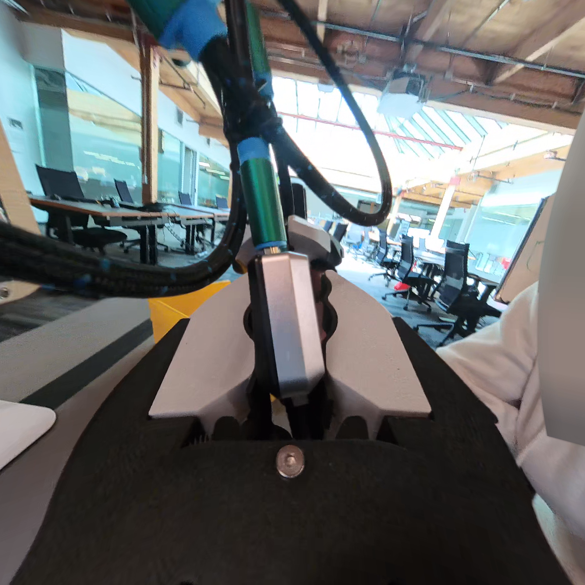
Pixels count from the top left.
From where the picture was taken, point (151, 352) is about 3.1 in away.
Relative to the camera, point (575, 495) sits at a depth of 8.9 in.
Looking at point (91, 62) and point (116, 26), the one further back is point (91, 62).
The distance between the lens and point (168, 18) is 2.7 in.
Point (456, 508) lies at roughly 1.7 in from the camera.
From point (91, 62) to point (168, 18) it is 251.3 in.
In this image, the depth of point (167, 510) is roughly 1.7 in.
